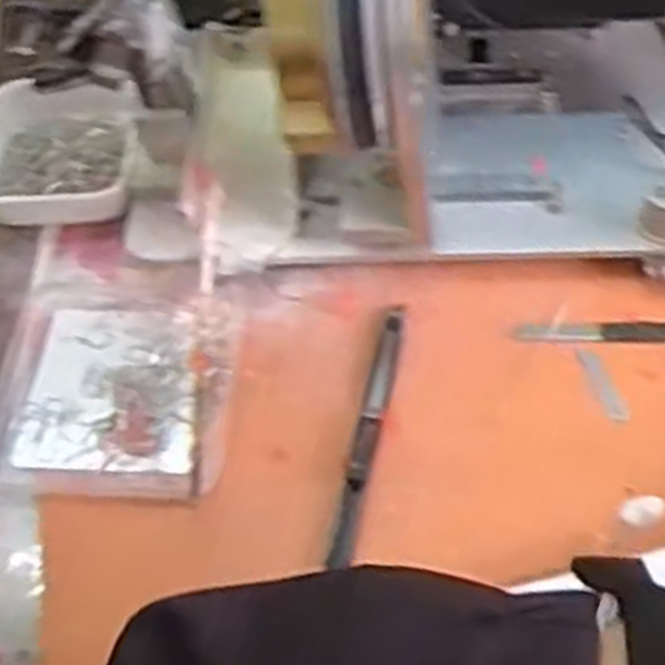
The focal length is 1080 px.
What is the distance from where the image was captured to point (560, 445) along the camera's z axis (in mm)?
482

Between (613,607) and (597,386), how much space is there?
215 mm

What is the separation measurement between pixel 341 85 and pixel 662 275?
0.198m

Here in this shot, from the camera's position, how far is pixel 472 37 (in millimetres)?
591

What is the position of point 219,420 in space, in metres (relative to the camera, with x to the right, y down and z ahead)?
(-0.050, 0.041, 0.509)

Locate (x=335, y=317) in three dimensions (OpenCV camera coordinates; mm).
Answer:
(2, -7, 532)

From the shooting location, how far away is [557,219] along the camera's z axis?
53.1 centimetres

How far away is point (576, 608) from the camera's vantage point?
0.290 m

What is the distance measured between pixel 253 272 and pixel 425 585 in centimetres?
27.0

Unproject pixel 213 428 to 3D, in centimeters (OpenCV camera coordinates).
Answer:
(-5.3, 4.4, 50.6)

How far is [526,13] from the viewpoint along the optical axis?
78.1cm

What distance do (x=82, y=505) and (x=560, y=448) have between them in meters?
0.213

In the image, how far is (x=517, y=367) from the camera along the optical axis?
1.648 ft

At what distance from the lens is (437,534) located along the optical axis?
1.526ft

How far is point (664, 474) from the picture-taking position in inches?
18.40

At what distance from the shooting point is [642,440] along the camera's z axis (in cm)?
47.6

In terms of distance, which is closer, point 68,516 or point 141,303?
point 68,516

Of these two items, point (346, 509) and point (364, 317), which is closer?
point (346, 509)

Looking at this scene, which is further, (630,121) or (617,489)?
(630,121)

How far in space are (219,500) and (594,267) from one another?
21.0 centimetres

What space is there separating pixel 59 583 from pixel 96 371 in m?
0.103
